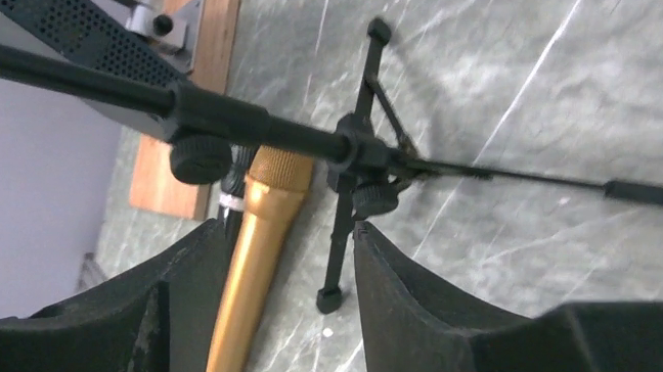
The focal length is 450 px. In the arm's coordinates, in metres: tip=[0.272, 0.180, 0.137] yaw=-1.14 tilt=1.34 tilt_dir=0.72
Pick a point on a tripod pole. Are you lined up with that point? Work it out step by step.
Tripod pole: pixel (170, 101)
Where the gripper would land if lowered straight down: (482, 260)
Gap right in the image ≈ -0.022 m
Gap up in the image ≈ 0.044 m
Image right, in the arm's axes = (cos(yaw), sin(yaw)) = (cos(-1.14), sin(-1.14)) = (0.418, -0.909)
Image up, in the arm's axes = (-sin(yaw), cos(yaw)) = (0.909, 0.418)
Move = gap right × image right + gap up × image up = -0.022 × (0.418, -0.909) + 0.044 × (0.909, 0.418) = (0.031, 0.038) m
Goal = tip + move = (0.272, 0.180) + (0.031, 0.038) = (0.303, 0.218) m
Length of the move = √(0.031² + 0.038²) = 0.049 m
Lined up (within 0.02 m)? 0.049 ≥ 0.02, so no
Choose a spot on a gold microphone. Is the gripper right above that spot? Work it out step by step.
Gold microphone: pixel (257, 267)
Where the gripper would land if lowered straight down: (482, 260)
Gap right in the image ≈ -0.165 m
Gap up in the image ≈ 0.011 m
Image right, in the arm's axes = (cos(yaw), sin(yaw)) = (cos(-1.14), sin(-1.14)) = (0.418, -0.909)
Image up, in the arm's axes = (-sin(yaw), cos(yaw)) = (0.909, 0.418)
Move = gap right × image right + gap up × image up = -0.165 × (0.418, -0.909) + 0.011 × (0.909, 0.418) = (-0.059, 0.155) m
Goal = tip + move = (0.272, 0.180) + (-0.059, 0.155) = (0.213, 0.335) m
Length of the move = √((-0.059)² + 0.155²) = 0.166 m
Lined up (within 0.02 m)? 0.166 ≥ 0.02, so no
